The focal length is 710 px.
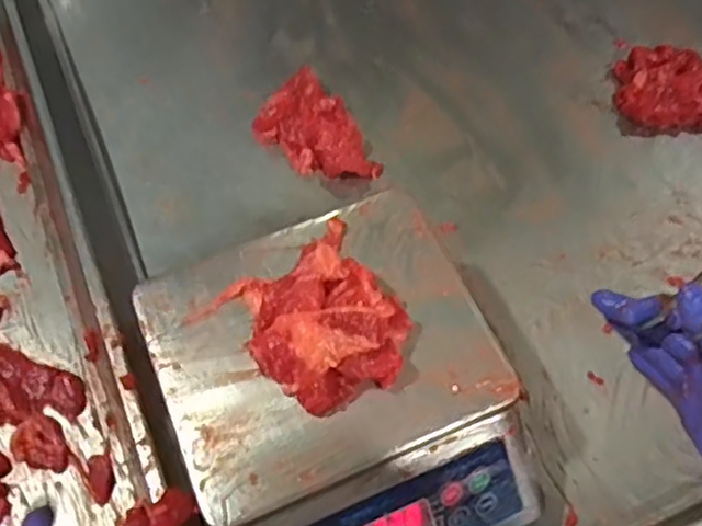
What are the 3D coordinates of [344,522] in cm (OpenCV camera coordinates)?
(-0.4, 17.6, 48.4)

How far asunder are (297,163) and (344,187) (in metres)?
0.053

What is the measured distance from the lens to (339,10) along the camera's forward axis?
2.689 feet

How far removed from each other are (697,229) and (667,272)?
5.7 cm

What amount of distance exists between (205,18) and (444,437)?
1.885 ft

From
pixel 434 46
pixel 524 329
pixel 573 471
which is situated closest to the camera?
pixel 573 471

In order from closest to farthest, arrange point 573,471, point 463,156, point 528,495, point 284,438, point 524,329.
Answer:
1. point 284,438
2. point 528,495
3. point 573,471
4. point 524,329
5. point 463,156

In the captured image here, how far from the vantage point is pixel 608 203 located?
69.2 cm

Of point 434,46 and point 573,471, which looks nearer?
point 573,471

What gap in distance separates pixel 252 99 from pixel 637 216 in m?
0.413

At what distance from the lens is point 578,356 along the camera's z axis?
24.27 inches

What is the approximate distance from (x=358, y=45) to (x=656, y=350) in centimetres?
49.2

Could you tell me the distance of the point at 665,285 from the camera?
64.8 cm

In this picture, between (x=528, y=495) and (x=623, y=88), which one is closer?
(x=528, y=495)

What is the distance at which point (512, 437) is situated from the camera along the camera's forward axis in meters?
0.507

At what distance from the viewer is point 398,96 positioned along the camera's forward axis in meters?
0.756

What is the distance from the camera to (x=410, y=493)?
491mm

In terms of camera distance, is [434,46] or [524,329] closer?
[524,329]

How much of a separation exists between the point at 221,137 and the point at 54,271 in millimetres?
215

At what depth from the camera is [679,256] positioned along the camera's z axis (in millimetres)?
663

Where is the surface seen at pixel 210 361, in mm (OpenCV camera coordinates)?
(-96, 67, 486)

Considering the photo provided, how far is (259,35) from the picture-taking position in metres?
0.811

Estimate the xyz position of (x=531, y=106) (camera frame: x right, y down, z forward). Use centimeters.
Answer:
(18.9, -16.4, 74.7)
